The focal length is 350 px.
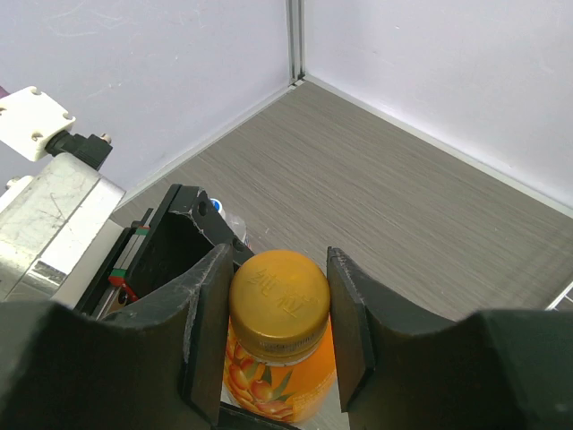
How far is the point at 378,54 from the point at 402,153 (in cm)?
20.9

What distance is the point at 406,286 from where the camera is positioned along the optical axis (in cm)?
53.1

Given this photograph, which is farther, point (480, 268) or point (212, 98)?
point (212, 98)

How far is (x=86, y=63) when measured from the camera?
21.26 inches

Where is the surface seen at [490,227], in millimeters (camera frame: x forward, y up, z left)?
(581, -21, -338)

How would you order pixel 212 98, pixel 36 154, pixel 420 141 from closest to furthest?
pixel 36 154 → pixel 420 141 → pixel 212 98

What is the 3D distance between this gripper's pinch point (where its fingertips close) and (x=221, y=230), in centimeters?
5.5

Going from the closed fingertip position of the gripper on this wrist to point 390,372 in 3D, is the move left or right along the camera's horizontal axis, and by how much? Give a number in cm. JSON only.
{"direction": "right", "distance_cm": 2.1}

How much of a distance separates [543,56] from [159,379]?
0.648 m

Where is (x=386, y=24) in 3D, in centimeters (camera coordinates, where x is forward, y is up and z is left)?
(65.2, 35.6, -18.5)

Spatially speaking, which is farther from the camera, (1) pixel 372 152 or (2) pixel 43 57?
(1) pixel 372 152

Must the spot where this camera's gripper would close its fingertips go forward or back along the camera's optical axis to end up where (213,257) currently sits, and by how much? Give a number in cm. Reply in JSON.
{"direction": "back", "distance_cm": 2.2}

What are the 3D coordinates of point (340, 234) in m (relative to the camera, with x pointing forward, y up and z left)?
(0.590, -0.033, -0.089)

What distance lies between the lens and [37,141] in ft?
0.384

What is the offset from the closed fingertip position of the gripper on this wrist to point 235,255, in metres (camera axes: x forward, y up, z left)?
(0.045, -0.005, 0.026)

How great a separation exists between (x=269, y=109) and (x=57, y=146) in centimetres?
70.1

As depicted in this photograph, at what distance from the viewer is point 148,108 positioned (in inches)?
26.01

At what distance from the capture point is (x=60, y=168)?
0.355ft

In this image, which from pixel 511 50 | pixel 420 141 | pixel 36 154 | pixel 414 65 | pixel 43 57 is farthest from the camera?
pixel 420 141

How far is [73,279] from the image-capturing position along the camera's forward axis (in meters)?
0.134

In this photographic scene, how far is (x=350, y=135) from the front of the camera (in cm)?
72.6

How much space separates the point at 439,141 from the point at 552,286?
32.8 cm

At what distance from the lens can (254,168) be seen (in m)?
0.687

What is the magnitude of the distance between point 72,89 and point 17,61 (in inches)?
3.06

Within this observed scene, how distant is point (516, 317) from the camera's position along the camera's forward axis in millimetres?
34

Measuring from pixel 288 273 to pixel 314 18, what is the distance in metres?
0.778
